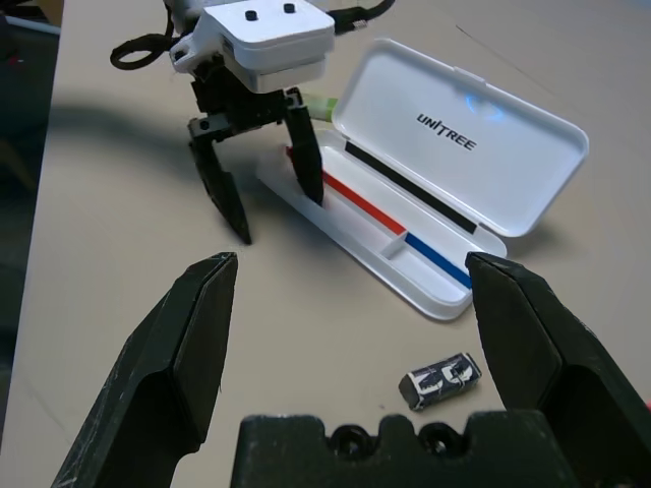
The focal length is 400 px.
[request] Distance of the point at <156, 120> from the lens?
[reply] around 0.372 m
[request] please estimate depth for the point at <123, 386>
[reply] around 0.071 m
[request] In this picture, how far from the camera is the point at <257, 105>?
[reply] around 0.264 m
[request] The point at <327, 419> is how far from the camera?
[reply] around 0.202 m
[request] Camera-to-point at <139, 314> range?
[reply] around 0.233 m
